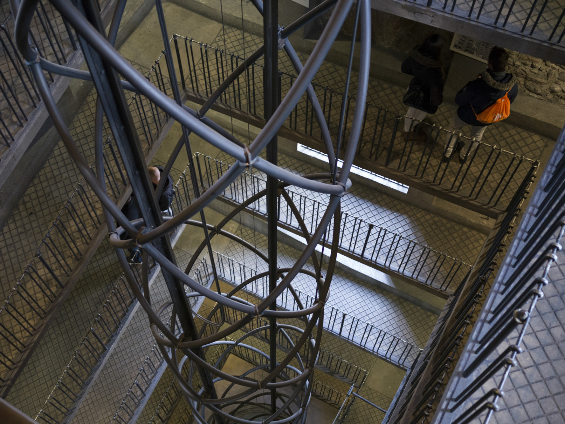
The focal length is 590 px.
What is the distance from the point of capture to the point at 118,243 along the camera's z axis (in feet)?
6.95

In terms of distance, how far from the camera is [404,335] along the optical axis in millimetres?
7495

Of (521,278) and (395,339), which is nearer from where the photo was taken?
(521,278)

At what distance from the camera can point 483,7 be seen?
444 cm

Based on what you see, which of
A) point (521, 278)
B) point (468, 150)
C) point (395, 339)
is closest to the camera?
point (521, 278)

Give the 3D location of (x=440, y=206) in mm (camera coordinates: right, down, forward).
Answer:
(1808, -62, 6852)

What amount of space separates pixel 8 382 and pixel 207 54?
3.38 metres

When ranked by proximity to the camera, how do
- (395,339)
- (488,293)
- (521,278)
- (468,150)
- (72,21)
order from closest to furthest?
1. (72,21)
2. (521,278)
3. (488,293)
4. (468,150)
5. (395,339)

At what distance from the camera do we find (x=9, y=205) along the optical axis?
591 cm

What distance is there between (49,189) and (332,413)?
5056mm

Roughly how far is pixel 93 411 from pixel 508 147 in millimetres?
5319

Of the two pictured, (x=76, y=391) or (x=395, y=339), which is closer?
(x=76, y=391)

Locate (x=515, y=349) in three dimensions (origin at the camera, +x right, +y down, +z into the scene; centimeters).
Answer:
(87, 51, 226)

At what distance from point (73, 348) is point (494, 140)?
191 inches

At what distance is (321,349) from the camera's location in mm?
7841

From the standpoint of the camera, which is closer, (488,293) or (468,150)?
(488,293)

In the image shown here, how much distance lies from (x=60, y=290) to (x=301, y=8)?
12.7ft

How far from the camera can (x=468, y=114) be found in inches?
201

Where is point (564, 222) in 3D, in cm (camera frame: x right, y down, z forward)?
(115, 4, 244)

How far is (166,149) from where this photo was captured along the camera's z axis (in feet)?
26.1

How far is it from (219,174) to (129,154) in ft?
15.9

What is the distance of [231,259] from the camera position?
26.0ft

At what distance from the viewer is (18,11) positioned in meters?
1.59
